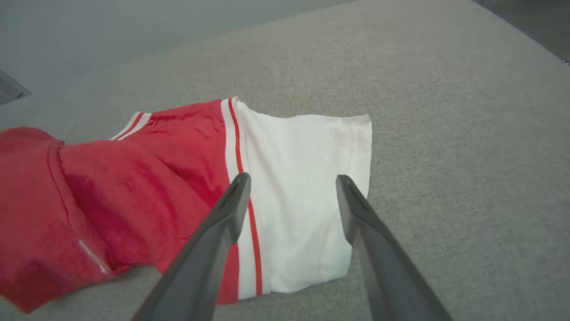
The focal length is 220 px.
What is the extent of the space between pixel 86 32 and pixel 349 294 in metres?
0.74

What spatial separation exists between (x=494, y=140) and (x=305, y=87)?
16.0 cm

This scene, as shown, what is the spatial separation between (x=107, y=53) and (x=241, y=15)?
14.32 inches

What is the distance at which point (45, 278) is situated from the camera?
0.415 ft

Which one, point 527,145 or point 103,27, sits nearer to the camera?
point 527,145

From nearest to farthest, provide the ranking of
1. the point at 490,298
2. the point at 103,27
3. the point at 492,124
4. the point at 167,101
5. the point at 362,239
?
the point at 362,239
the point at 490,298
the point at 492,124
the point at 167,101
the point at 103,27

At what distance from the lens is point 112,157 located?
0.484 feet

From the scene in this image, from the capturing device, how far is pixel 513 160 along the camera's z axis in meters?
0.15

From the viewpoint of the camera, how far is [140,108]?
0.25 metres

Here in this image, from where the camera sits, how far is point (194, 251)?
6.6 cm

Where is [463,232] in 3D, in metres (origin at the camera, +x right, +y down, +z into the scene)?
(0.110, 0.045, 0.132)

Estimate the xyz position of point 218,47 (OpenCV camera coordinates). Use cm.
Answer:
(-9.3, -15.6, 30.5)

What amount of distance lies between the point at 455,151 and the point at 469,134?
0.02 metres

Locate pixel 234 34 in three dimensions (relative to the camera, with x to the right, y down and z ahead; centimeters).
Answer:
(-7.5, -18.6, 32.5)

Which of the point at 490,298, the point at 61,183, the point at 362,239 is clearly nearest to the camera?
the point at 362,239

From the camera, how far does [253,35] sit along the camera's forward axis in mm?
306

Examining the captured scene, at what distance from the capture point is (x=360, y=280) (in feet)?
0.42

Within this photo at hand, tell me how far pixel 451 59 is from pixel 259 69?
0.20 metres

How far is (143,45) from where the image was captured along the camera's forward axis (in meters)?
0.54

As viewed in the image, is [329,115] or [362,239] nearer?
[362,239]

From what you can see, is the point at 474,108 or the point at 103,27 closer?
the point at 474,108

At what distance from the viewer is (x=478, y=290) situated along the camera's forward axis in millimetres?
116
